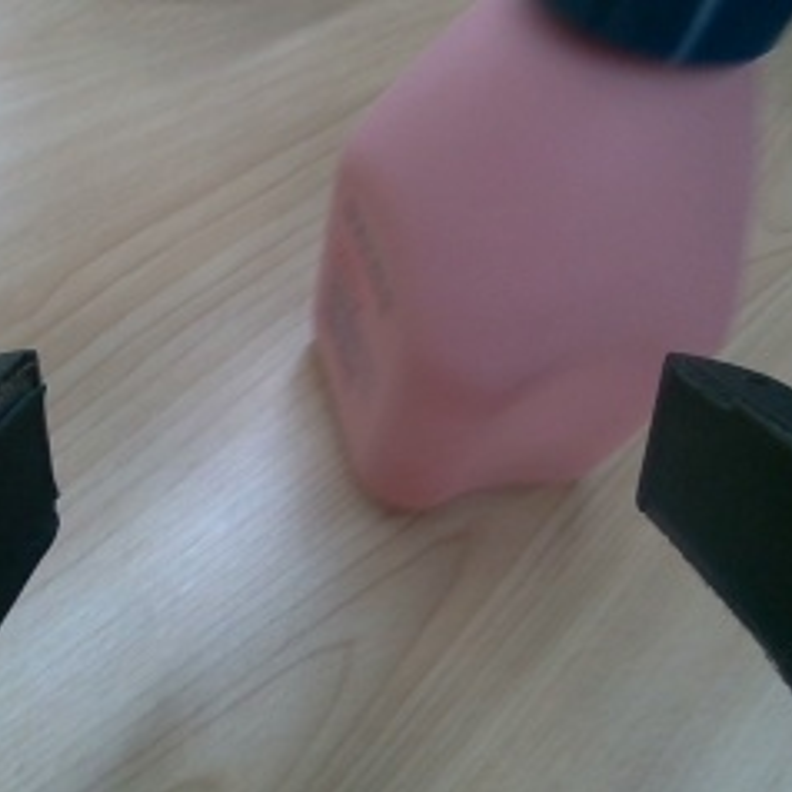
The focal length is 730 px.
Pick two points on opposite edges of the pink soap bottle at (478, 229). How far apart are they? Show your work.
Real span ≈ 7.8 cm
Edge pixels: (333, 200), (738, 282)
Span in pixels = √((738 - 333)² + (282 - 200)²) = 413 px
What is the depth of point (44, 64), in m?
0.258
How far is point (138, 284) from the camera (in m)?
0.209
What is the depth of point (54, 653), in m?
0.154
